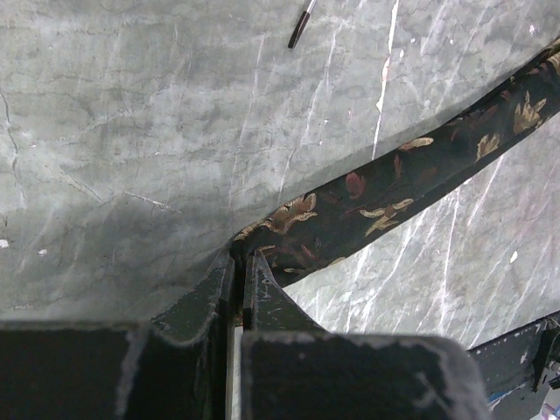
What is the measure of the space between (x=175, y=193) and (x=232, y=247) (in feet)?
0.108

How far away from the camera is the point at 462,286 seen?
0.265 metres

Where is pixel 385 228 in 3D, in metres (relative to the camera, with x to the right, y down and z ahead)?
(0.053, 0.010, 0.195)

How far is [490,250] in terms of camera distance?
273mm

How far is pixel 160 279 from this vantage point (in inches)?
5.45

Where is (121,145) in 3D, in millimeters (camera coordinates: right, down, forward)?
(-51, -21, 118)

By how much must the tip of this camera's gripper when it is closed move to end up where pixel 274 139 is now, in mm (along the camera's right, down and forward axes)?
(12, -46, 1)

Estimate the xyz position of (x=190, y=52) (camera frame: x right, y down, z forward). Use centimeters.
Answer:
(-3.0, -5.2, 12.3)

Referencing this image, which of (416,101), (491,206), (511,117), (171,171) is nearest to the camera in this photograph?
(171,171)

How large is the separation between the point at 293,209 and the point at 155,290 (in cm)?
6.5

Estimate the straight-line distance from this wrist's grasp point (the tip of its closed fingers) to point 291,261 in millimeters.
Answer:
25

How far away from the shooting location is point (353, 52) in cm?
16.0

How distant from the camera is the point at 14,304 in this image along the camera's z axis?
113mm

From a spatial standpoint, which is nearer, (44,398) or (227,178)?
(44,398)

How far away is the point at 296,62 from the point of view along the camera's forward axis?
14.6cm

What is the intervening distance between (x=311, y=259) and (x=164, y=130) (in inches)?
3.35

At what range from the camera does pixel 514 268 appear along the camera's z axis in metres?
0.303

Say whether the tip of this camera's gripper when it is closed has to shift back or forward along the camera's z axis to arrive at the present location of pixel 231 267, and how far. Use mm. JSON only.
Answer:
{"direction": "back", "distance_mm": 29}

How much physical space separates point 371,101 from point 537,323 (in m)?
0.314

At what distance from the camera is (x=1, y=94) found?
0.320 feet

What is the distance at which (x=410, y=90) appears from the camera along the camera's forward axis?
7.32 inches

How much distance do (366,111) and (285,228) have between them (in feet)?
0.214

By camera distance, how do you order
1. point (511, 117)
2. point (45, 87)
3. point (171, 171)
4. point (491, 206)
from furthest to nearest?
point (491, 206)
point (511, 117)
point (171, 171)
point (45, 87)

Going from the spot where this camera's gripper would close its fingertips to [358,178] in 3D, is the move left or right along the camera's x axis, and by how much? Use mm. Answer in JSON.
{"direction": "right", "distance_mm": 50}

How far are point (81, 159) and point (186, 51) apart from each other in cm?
4.9

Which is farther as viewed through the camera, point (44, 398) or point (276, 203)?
point (276, 203)

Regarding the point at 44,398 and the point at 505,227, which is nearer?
the point at 44,398
